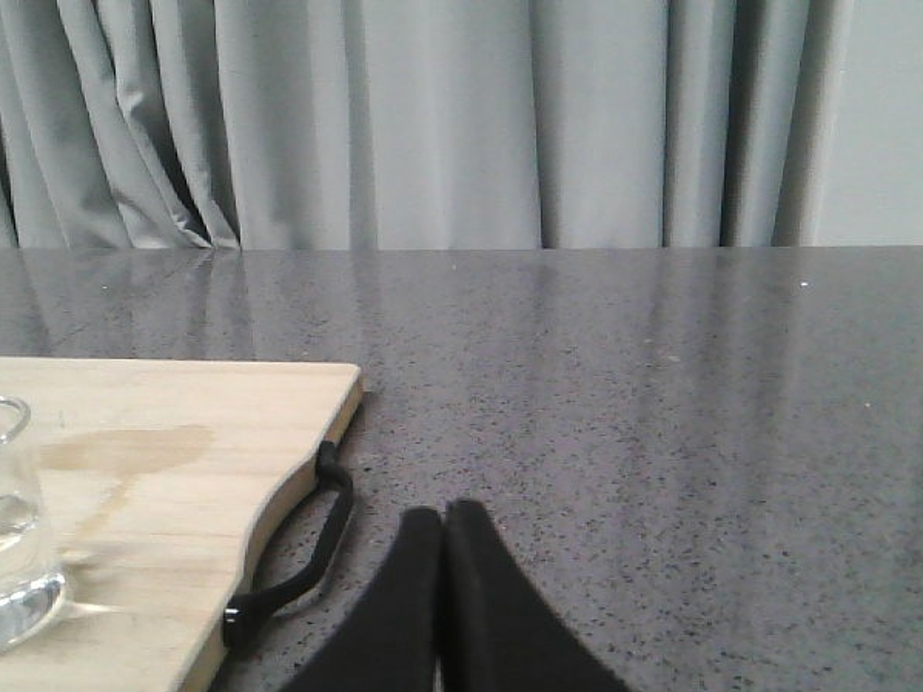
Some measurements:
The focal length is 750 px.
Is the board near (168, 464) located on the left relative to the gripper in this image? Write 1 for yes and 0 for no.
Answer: 1
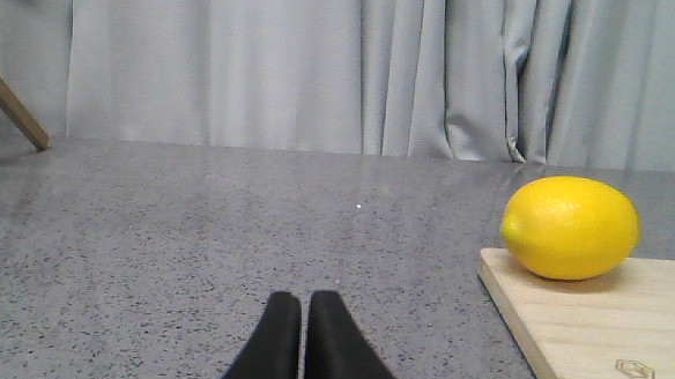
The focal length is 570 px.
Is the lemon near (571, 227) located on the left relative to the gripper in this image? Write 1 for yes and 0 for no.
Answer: 0
